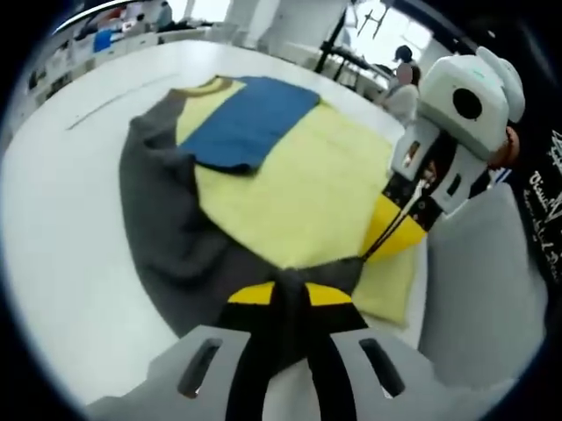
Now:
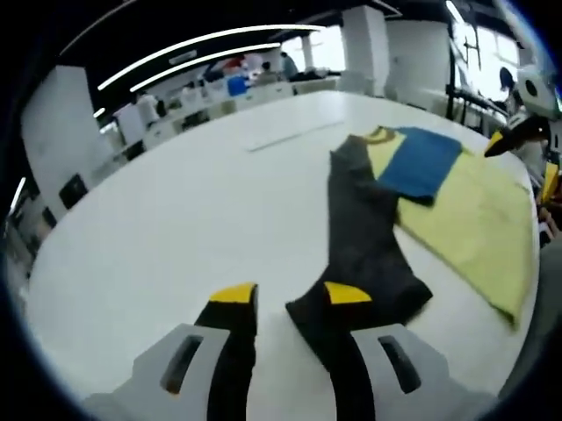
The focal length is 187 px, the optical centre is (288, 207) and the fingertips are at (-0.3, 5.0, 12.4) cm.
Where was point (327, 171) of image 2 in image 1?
[124, 144]
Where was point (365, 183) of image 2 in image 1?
[157, 154]
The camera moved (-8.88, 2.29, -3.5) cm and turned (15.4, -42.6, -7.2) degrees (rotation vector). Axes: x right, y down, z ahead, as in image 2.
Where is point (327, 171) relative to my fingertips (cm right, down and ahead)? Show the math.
In image 1: (124, 144)
Lens distortion: too large to triangulate
Depth ≈ 28.3 cm
Right of the camera ≈ 6.2 cm
Down from the camera ≈ -5.5 cm
From the fingertips = (right, down, depth) - fingertips = (6.2, -5.5, 28.3) - (-0.3, 5.0, 12.4) = (6.5, -10.5, 15.9) cm
Would closing now pinch that exact spot? no
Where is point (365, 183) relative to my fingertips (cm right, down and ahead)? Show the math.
In image 1: (157, 154)
Lens distortion: too large to triangulate
Depth ≈ 22.9 cm
Right of the camera ≈ 10.2 cm
Down from the camera ≈ -3.1 cm
From the fingertips = (right, down, depth) - fingertips = (10.2, -3.1, 22.9) - (-0.3, 5.0, 12.4) = (10.5, -8.1, 10.5) cm
Would closing now pinch that exact spot? no
